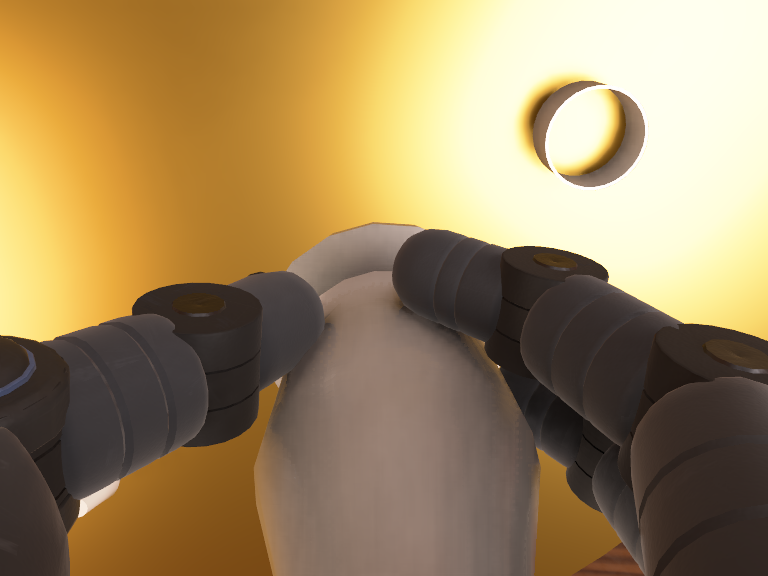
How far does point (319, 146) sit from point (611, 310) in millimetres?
486

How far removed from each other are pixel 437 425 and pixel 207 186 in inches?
20.01

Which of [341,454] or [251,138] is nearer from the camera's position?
[341,454]

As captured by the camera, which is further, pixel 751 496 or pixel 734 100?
pixel 734 100

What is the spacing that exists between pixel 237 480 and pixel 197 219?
304mm

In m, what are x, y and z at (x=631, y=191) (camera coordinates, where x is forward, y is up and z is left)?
(0.594, 0.090, -0.231)

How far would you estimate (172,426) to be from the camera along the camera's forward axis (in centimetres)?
10.9

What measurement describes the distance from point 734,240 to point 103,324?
64.0 cm

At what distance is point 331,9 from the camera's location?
0.521m

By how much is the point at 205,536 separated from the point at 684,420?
756 millimetres

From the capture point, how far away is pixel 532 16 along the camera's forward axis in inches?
20.85

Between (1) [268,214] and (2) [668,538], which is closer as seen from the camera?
(2) [668,538]

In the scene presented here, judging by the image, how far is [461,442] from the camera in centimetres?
11.0

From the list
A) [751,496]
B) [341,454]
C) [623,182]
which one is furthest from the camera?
[623,182]

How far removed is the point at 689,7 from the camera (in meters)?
0.532

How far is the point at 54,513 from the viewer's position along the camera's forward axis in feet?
0.256

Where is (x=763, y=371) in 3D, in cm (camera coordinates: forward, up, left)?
(8.9, -1.2, -5.3)

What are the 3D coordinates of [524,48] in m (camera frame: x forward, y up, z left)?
(0.539, 0.203, -0.119)

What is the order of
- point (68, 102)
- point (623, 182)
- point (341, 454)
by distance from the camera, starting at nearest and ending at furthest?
point (341, 454), point (68, 102), point (623, 182)

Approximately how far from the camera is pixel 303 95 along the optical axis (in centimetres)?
54.7

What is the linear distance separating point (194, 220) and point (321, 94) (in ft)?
0.541

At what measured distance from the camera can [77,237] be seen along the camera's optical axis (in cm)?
59.0

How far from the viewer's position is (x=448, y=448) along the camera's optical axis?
0.108 metres
